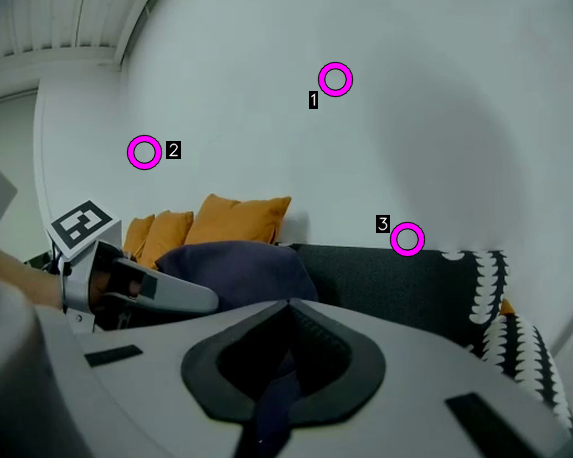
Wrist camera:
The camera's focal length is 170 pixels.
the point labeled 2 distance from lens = 1.007 meters.
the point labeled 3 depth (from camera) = 0.312 meters.
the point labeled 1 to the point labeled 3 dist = 0.389 meters.
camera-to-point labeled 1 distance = 0.283 meters.
